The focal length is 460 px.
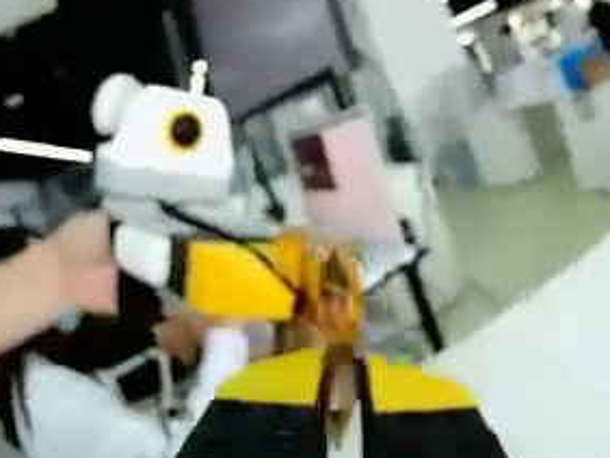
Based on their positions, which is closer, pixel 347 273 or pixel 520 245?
pixel 347 273

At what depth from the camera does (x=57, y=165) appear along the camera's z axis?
4985 mm

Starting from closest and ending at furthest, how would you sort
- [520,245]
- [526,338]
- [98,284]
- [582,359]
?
[98,284]
[582,359]
[526,338]
[520,245]

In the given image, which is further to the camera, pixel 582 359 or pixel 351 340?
pixel 582 359

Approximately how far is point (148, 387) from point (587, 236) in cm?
228.7

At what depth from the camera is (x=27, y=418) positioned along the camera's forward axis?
583 millimetres

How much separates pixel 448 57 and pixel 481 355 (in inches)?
174.42

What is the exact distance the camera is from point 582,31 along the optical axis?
3.50 meters

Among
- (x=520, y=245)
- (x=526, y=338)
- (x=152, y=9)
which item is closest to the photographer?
(x=526, y=338)

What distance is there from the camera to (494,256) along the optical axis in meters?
2.60

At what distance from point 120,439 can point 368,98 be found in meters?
4.48

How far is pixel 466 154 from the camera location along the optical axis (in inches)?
159.75

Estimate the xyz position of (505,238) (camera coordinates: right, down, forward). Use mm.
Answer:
(1265, 95, 2745)

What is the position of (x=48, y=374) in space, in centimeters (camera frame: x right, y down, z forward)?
(-40.7, 24.9, 62.9)

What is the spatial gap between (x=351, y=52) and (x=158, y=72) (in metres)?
5.01

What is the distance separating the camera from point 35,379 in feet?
2.02

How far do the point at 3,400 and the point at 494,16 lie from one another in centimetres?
560.2

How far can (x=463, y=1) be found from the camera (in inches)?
191.81

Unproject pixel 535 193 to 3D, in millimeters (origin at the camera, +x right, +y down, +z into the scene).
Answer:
(1775, -227, 3243)

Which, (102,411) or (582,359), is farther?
(102,411)

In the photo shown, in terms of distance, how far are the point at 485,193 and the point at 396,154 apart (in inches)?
36.55

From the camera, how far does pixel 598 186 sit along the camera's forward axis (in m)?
2.54

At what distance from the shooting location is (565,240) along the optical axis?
7.623ft
